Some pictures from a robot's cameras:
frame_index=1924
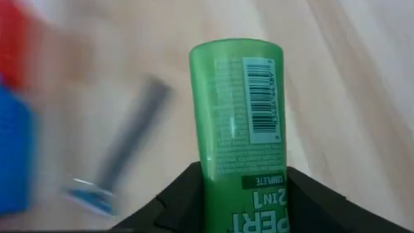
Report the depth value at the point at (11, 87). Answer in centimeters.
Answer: Approximately 24 centimetres.
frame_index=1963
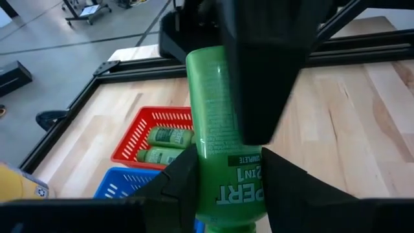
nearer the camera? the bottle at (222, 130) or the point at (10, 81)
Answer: The bottle at (222, 130).
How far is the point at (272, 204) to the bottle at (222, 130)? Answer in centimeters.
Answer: Approximately 4 centimetres.
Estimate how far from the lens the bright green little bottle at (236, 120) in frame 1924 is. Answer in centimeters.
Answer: Approximately 9 centimetres.
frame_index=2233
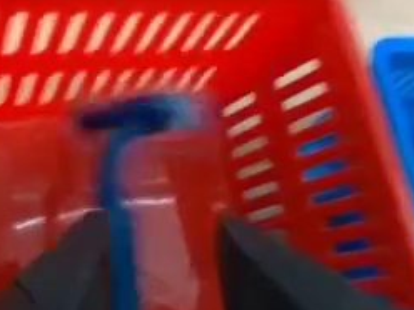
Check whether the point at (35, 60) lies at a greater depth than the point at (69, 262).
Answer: Yes.
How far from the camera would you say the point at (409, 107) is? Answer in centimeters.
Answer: Approximately 20 centimetres.
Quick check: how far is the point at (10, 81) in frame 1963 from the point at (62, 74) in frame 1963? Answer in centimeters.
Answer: Approximately 59 centimetres.
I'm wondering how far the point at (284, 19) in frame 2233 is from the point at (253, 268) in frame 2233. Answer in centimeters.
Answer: Approximately 9 centimetres.
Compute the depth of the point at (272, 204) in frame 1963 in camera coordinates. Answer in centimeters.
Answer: Approximately 8 centimetres.
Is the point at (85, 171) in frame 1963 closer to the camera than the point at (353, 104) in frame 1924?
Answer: No.
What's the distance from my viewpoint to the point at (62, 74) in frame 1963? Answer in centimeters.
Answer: Approximately 238 centimetres.
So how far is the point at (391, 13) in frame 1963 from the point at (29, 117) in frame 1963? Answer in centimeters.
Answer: Approximately 253 centimetres.
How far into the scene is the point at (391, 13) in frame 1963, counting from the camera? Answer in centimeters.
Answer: Approximately 43 centimetres.
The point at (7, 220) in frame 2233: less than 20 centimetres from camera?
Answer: Yes.
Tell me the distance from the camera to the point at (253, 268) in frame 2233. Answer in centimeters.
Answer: Approximately 9 centimetres.
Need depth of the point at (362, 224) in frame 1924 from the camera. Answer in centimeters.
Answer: Approximately 6 centimetres.
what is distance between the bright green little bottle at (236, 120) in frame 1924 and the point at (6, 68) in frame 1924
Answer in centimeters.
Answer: Approximately 26 centimetres.
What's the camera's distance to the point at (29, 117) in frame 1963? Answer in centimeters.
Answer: Approximately 192 centimetres.
